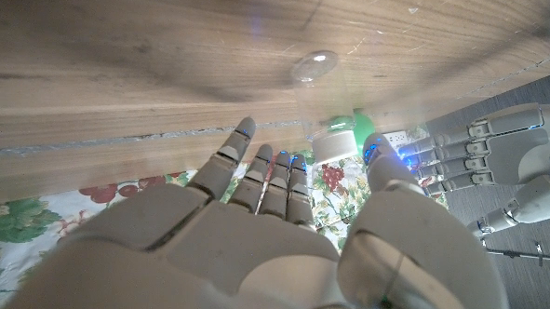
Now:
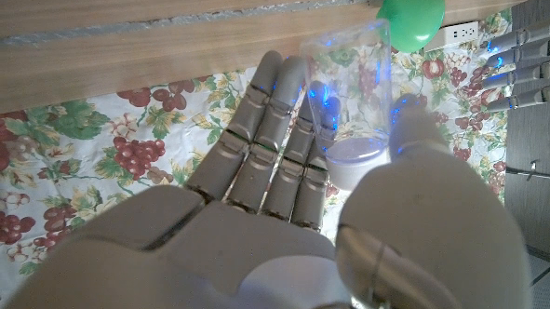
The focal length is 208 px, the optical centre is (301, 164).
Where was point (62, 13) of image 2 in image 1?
[66, 133]
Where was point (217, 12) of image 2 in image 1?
[202, 129]
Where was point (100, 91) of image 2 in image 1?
[61, 189]
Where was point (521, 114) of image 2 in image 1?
[459, 197]
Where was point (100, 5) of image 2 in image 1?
[103, 127]
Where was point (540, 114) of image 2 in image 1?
[472, 196]
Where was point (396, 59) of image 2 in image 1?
[350, 156]
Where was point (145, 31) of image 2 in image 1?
[135, 142]
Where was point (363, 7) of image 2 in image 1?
[318, 126]
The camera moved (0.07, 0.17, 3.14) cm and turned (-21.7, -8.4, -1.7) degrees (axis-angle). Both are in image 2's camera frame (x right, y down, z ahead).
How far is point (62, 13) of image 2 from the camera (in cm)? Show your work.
Match in image 1: (66, 133)
Lens distortion: small, but non-square pixels can throw off triangulation
Depth ~ 15.3 cm
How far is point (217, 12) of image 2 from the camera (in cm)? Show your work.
Match in image 1: (202, 129)
Lens distortion: small, but non-square pixels can throw off triangulation
Depth ~ 20.5 cm
